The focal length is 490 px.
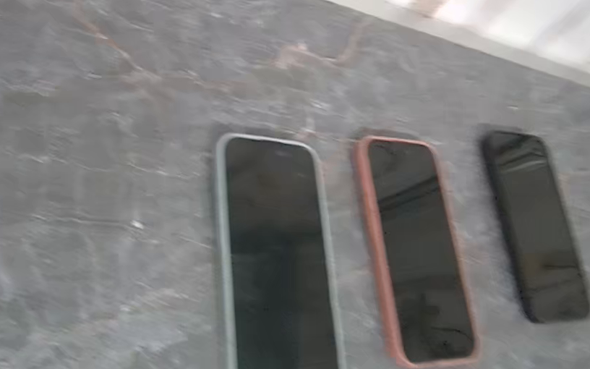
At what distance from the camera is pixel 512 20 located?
54.9cm

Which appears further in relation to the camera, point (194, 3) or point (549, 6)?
point (549, 6)

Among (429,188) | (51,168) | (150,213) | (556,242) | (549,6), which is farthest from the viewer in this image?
(549,6)

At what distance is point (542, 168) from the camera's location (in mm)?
471

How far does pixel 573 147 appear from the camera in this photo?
0.53m

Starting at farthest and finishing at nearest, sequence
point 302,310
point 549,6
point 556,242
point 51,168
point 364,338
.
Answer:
1. point 549,6
2. point 556,242
3. point 364,338
4. point 302,310
5. point 51,168

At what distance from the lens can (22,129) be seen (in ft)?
0.80

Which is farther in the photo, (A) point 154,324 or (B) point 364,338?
(B) point 364,338

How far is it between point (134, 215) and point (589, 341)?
1.260 ft

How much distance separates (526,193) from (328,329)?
0.781 feet

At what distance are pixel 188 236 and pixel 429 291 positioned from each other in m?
0.17

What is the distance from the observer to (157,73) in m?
0.30

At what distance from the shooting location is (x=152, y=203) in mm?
273

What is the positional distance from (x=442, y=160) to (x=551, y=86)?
205mm

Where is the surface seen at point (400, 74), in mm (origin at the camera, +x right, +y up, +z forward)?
(84, 87, 432)

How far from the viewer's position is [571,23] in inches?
22.38

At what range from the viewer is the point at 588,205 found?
51.3cm

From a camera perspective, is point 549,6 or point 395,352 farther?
point 549,6

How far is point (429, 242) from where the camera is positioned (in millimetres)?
369

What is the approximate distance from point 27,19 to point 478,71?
39.5 centimetres

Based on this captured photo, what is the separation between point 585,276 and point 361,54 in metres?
0.25

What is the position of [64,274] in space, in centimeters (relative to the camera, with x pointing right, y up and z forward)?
(-11.9, -4.4, 23.3)

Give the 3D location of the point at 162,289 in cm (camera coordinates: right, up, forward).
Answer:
(-7.4, -5.5, 26.0)
